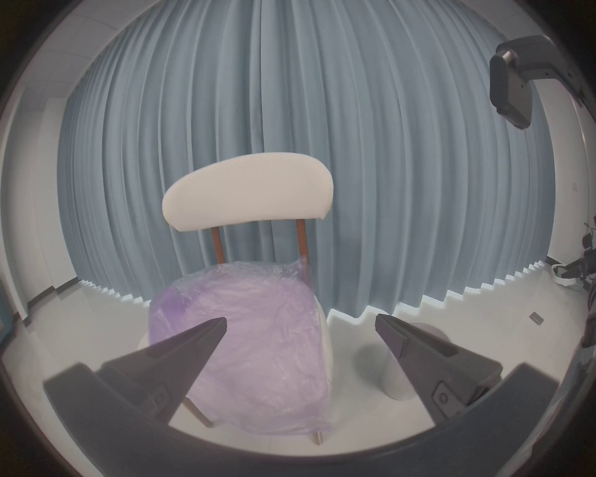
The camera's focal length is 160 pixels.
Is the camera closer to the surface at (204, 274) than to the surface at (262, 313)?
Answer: no
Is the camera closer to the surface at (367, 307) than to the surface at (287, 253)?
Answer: no
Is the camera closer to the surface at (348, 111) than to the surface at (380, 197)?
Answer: yes
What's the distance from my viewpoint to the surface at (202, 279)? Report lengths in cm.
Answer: 38.9
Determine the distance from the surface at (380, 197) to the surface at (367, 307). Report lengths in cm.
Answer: 62.7
